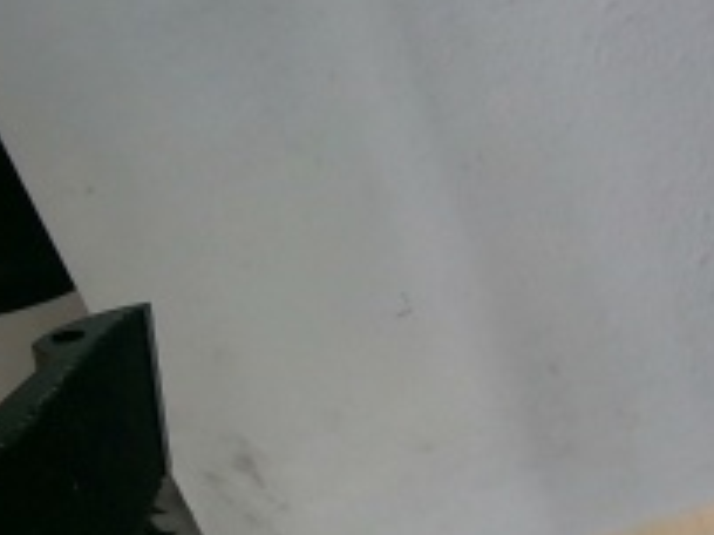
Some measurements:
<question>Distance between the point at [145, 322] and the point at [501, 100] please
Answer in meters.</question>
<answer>Going straight from the point at [145, 322] to the point at [501, 100] covers 0.157 meters.</answer>
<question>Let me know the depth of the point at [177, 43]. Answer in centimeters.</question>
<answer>From where the picture was taken, the point at [177, 43] is about 24.1 centimeters away.</answer>
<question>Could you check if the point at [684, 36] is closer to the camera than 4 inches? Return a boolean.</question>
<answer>False</answer>
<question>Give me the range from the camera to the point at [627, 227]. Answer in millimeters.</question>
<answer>The point at [627, 227] sits 238 millimeters from the camera.</answer>
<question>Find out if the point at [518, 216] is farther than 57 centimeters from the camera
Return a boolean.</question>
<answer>False</answer>
